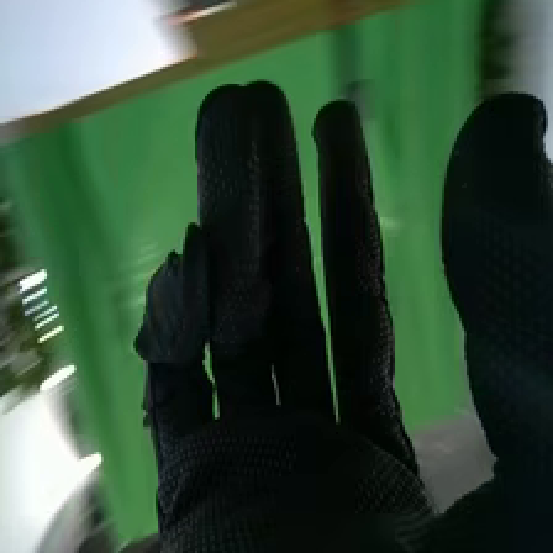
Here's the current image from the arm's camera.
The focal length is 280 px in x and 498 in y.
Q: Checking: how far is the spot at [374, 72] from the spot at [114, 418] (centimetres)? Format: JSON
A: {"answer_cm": 141}
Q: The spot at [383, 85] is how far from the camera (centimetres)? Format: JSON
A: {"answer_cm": 116}
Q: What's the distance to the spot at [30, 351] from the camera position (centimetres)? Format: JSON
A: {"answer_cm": 233}
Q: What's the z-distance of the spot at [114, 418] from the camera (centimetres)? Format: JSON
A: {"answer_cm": 124}
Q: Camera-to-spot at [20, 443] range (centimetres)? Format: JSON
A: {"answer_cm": 236}
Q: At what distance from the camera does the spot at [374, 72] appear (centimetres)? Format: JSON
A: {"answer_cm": 117}
